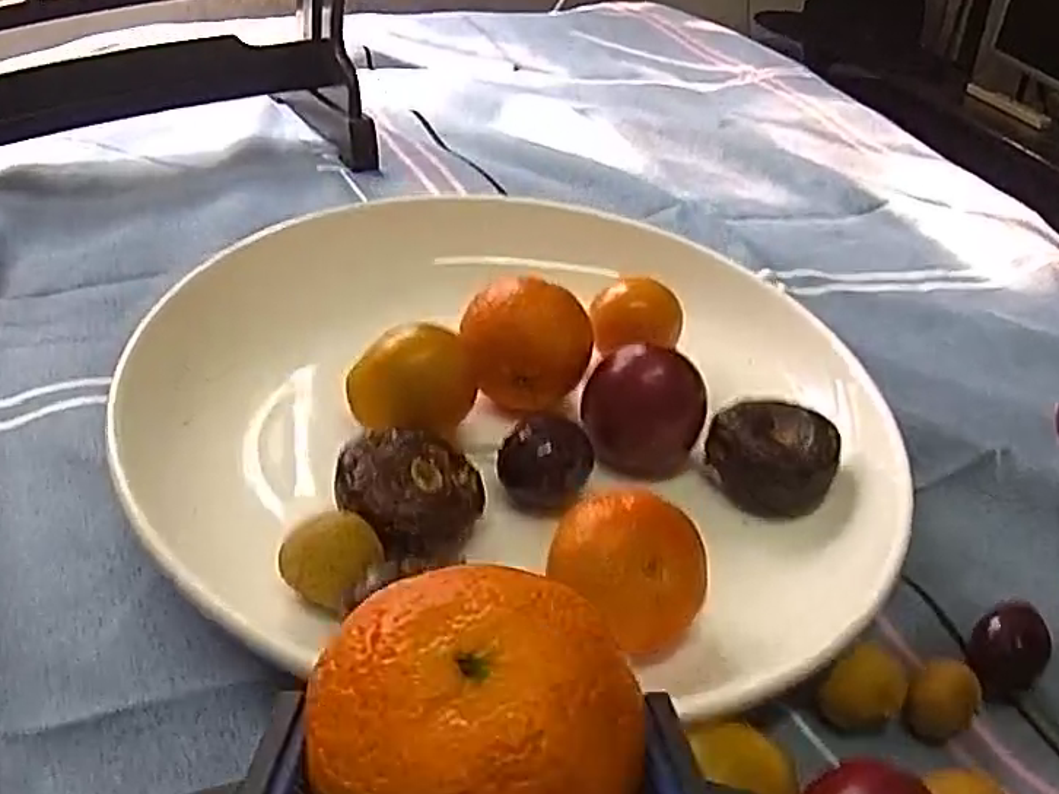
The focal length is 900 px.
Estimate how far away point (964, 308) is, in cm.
42.6
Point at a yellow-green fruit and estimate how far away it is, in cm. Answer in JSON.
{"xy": [865, 688], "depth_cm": 22.2}
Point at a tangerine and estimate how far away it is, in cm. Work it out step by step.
Location: (525, 332)
Opposite edges: (471, 364), (588, 319)
Span in pixels = √((588 − 471)² + (364 − 319)²) = 125 px
Real span ≈ 4.1 cm
Distance from the camera = focal length × real span / span in pixels = 900 × 4.1 / 125 = 29.5 cm
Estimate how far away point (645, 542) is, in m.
0.22
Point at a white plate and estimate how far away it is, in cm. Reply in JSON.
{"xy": [226, 399], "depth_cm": 29.6}
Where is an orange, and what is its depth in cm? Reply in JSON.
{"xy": [477, 701], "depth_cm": 9.9}
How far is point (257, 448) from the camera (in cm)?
28.5
